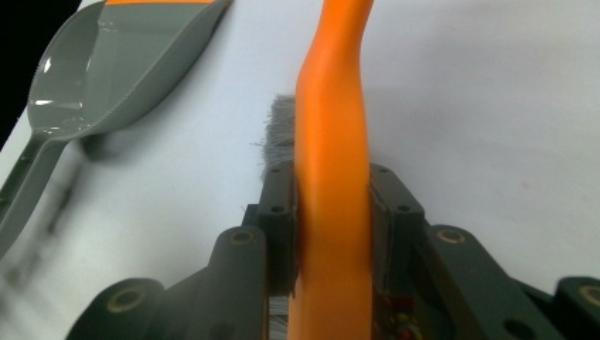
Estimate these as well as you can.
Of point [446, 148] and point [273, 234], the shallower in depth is point [273, 234].
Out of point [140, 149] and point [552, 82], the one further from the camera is point [140, 149].
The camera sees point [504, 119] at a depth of 117 millimeters.
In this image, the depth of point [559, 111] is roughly 109 millimeters.
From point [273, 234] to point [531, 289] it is 56 millimeters.
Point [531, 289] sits 63 millimeters from the camera.
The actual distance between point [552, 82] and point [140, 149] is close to 236 millimeters.
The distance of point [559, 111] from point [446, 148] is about 39 millimeters.
